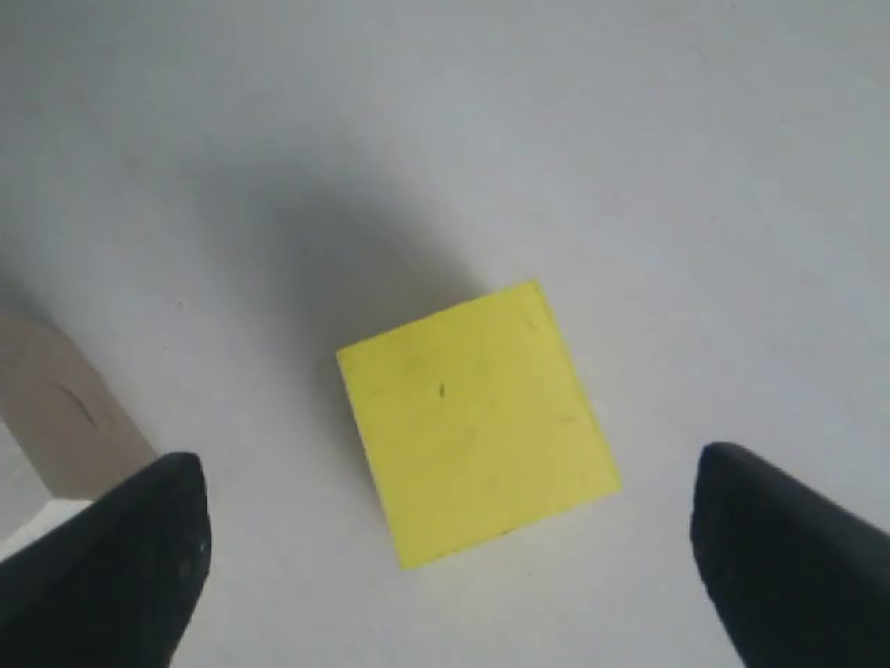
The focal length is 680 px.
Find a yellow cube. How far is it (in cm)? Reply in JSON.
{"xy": [483, 439], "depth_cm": 18.1}
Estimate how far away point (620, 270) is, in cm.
25.6
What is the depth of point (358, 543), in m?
0.232
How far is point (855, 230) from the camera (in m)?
0.256
